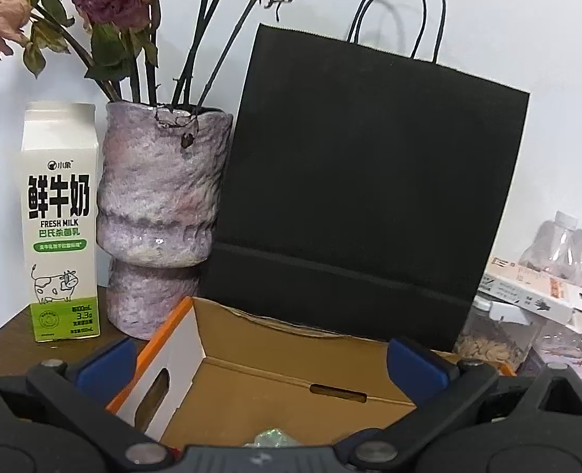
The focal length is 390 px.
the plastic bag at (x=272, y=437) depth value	237 millimeters.
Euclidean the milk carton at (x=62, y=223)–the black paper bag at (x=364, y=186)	269 millimeters.
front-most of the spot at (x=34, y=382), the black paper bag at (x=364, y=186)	The spot at (x=34, y=382).
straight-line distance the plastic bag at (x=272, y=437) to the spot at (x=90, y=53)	358 millimeters.
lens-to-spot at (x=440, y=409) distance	73 millimeters.
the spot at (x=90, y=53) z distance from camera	304 millimeters.
